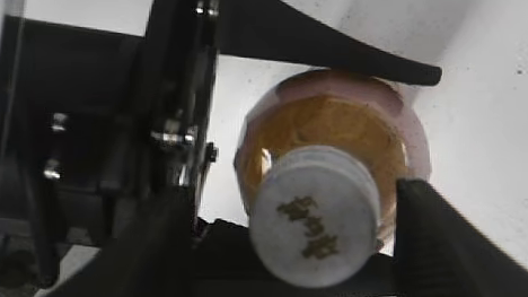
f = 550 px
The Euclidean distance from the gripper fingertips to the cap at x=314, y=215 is 0.005 metres.
